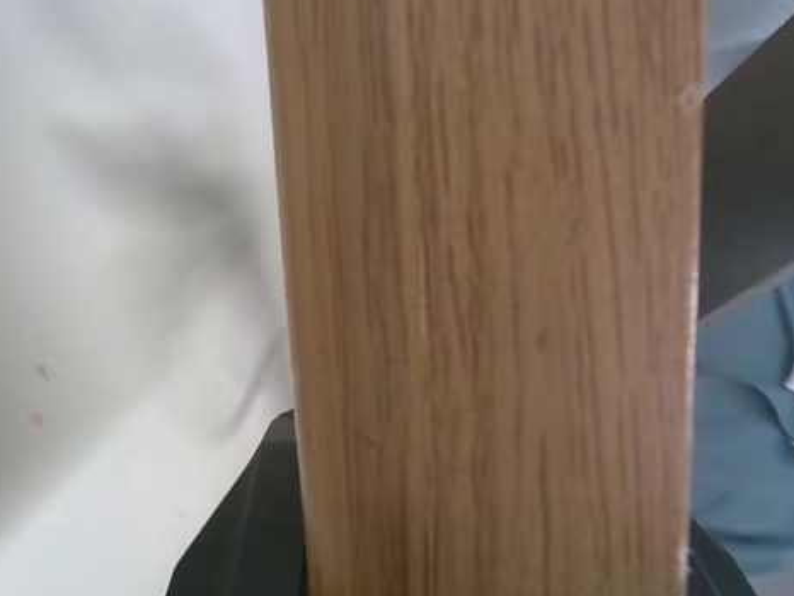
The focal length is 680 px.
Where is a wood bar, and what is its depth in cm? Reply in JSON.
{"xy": [489, 140], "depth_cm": 5.1}
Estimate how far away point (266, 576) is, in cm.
6.1
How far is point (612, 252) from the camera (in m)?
0.051
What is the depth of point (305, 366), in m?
0.054
